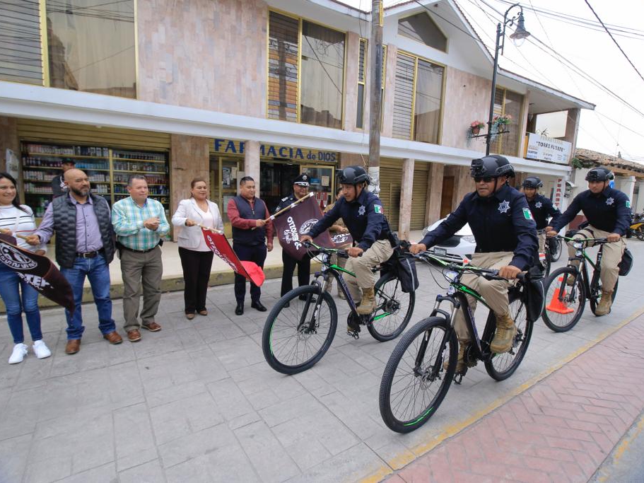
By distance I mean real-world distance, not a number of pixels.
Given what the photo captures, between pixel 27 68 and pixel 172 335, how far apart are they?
564 cm

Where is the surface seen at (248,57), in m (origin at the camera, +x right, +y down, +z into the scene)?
(-1.66, -4.16, 8.46)

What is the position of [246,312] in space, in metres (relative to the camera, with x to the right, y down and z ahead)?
(-1.06, 1.00, 5.23)

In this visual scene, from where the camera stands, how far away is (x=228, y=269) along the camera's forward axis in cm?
680

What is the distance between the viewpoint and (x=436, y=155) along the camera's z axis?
12.3m

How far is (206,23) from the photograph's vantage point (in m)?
7.86

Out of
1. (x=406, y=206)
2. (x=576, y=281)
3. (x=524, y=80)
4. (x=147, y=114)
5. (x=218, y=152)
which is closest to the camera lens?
(x=576, y=281)

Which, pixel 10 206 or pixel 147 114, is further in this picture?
pixel 147 114

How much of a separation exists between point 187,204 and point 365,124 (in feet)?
23.7

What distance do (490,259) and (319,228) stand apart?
5.75 feet

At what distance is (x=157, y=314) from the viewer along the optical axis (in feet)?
16.6

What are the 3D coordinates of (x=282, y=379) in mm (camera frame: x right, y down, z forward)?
(-367, 1280, 3461)

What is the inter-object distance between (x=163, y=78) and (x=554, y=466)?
8.45 meters

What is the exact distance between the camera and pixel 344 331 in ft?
15.5

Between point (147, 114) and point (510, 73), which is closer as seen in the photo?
point (147, 114)

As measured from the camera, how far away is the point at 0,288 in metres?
3.51

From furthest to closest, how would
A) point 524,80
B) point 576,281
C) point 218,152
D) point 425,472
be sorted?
point 524,80 > point 218,152 > point 576,281 > point 425,472

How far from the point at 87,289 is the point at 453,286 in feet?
17.0

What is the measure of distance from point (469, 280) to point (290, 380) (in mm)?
1823

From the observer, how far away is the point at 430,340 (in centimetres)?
276

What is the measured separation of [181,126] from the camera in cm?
773

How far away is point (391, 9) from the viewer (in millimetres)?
10121

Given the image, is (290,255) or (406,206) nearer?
(290,255)
